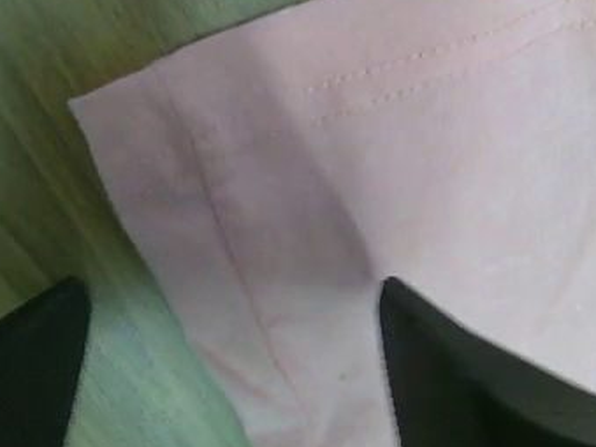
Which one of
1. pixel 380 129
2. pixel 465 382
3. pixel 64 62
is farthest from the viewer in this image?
pixel 380 129

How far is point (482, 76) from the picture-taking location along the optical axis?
0.154 metres

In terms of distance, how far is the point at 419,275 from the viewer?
0.169m

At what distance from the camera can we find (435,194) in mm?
162

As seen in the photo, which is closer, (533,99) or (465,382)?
(465,382)

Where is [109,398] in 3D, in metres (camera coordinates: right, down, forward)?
(-0.045, 0.041, 0.161)

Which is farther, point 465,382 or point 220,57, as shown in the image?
point 220,57

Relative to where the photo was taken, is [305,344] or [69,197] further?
[305,344]

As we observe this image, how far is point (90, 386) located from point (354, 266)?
6.8 centimetres

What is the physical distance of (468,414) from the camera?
86mm

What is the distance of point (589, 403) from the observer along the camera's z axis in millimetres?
84

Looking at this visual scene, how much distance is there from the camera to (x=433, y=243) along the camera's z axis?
16.7 cm

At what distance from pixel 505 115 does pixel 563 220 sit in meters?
0.033

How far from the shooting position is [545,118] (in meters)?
0.162

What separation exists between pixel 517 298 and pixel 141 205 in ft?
0.320

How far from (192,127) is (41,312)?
4.9cm

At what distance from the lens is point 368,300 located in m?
0.168

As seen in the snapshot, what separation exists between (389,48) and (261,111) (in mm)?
30

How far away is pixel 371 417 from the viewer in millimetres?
182

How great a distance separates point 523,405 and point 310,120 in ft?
0.272

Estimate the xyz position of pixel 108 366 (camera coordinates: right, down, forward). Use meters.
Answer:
(-0.044, 0.033, 0.158)

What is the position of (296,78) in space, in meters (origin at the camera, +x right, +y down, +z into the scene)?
(-0.001, -0.030, 0.144)

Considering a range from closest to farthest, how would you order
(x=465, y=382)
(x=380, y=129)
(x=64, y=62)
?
1. (x=465, y=382)
2. (x=64, y=62)
3. (x=380, y=129)
